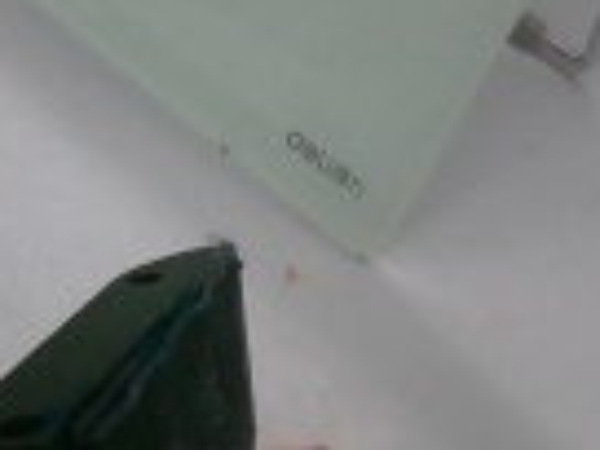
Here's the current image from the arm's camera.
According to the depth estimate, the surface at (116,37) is 24.4 cm from the camera.
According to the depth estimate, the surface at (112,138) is 23.0 cm from the camera.
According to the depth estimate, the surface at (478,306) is 21.6 cm from the camera.
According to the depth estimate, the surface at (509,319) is 21.5 cm from the camera.
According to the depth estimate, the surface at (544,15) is 32.8 cm from the camera.
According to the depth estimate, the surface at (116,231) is 21.0 cm from the camera.
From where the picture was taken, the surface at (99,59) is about 25.0 cm away.
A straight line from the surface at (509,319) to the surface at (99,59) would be 11.7 cm long.
